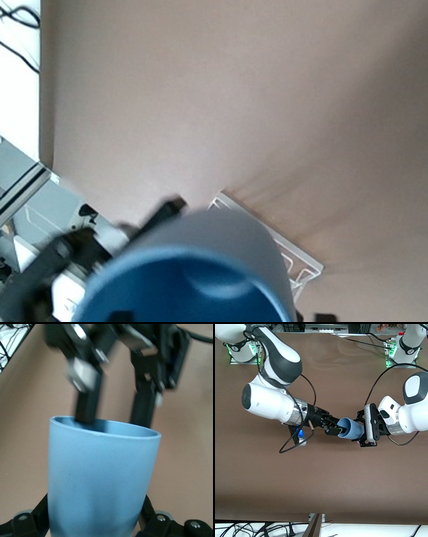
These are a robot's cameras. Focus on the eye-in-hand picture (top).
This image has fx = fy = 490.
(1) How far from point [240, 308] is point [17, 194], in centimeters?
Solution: 115.3 centimeters
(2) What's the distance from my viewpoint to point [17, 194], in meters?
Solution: 1.265 meters
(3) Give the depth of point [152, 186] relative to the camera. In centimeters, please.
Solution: 101.7 centimeters
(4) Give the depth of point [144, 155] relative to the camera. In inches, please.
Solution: 36.7 inches
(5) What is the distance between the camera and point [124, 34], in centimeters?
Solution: 69.1 centimeters
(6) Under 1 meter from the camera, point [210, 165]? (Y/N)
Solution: Y
